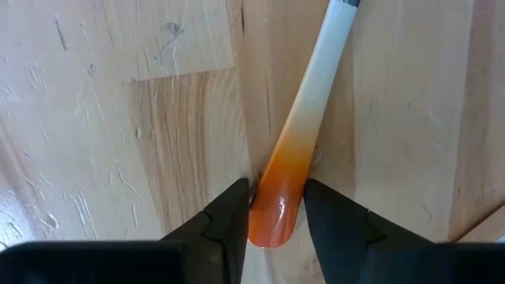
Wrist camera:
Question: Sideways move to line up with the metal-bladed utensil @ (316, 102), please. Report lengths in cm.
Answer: 0.8 centimetres right.

